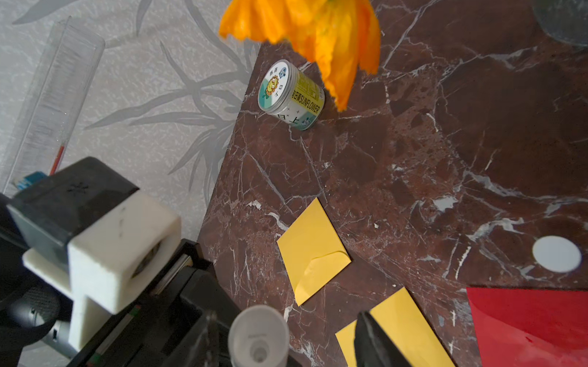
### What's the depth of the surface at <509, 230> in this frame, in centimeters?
22.3 centimeters

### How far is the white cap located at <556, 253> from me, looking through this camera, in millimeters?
185 millimeters

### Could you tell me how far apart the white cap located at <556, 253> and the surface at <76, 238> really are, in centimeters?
28.2 centimeters

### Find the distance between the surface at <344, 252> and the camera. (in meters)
0.331 meters

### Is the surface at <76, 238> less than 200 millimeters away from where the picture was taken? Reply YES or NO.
YES

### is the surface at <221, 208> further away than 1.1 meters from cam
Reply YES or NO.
NO

